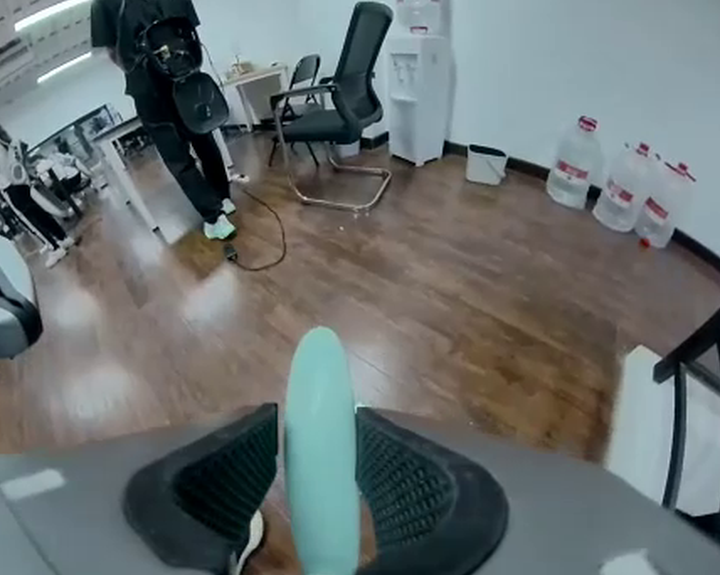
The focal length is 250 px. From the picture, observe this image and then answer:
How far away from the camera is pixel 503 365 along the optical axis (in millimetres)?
725

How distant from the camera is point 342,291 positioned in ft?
3.094

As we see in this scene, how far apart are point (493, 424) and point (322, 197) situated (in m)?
1.327

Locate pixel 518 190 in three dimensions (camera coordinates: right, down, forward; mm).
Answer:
(957, -566, 1381)

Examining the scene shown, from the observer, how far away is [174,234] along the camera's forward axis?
1.304 m

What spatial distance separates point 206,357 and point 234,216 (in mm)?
921

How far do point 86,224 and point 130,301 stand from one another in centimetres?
188.4

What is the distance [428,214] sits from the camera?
48.94 inches

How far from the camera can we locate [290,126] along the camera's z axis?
3.677 feet

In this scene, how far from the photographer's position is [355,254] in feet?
3.525

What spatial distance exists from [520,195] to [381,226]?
0.879m

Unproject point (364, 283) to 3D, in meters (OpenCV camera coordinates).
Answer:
(0.017, -0.016, 0.966)

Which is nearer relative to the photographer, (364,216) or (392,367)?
(392,367)

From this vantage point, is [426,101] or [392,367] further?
[426,101]

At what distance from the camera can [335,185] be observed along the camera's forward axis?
4.922 ft

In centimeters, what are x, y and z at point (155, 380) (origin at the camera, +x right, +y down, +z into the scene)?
(-71.8, 34.1, 70.5)

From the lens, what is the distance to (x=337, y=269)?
3.355 ft

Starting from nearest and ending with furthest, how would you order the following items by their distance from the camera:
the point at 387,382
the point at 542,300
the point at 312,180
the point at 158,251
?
the point at 387,382 < the point at 542,300 < the point at 158,251 < the point at 312,180

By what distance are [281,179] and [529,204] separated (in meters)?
1.550

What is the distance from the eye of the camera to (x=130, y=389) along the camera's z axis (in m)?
0.675

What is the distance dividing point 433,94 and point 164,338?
1906 millimetres

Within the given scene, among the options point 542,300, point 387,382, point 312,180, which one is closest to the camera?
point 387,382

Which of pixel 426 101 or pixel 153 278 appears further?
pixel 426 101
